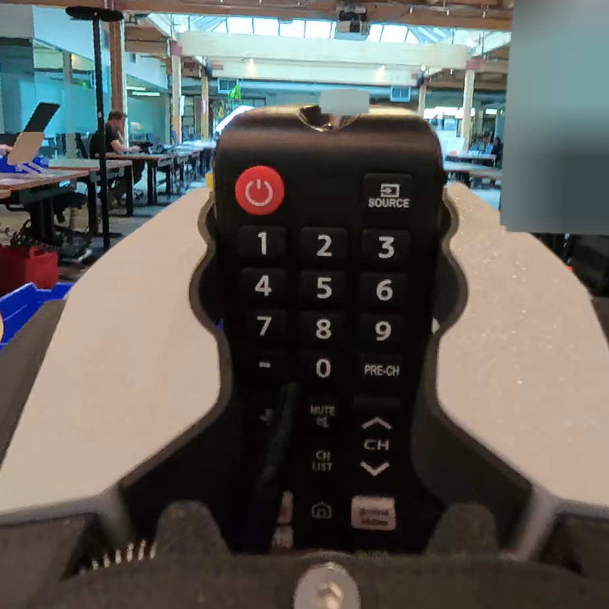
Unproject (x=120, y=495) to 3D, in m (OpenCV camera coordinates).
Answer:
(-0.021, 0.021, 0.067)

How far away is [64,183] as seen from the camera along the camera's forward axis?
3.883 m

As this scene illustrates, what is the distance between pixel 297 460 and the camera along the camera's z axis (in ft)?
0.417

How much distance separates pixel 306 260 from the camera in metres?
0.108

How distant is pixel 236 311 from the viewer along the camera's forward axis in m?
0.115

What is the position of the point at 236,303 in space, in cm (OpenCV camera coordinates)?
(-1.4, -0.1, 11.4)

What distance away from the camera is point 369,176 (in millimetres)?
102

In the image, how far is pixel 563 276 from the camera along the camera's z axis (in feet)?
0.305

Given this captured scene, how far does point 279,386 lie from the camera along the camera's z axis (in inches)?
4.76

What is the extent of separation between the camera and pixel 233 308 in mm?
115

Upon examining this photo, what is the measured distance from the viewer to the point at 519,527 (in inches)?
2.67

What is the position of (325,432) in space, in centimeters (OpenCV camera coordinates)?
(0.5, 2.7, 12.3)
